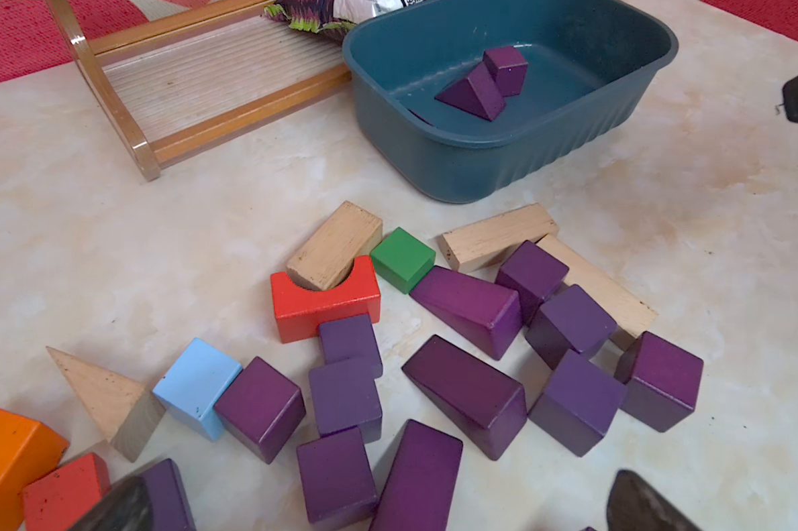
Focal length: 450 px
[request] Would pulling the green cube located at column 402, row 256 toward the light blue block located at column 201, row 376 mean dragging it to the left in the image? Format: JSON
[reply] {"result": "yes"}
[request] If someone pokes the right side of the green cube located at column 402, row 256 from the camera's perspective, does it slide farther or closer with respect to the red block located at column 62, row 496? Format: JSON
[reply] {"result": "closer"}
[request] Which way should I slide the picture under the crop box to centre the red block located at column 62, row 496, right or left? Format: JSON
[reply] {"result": "right"}
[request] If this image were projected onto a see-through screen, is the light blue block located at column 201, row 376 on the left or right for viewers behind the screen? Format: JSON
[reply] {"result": "right"}
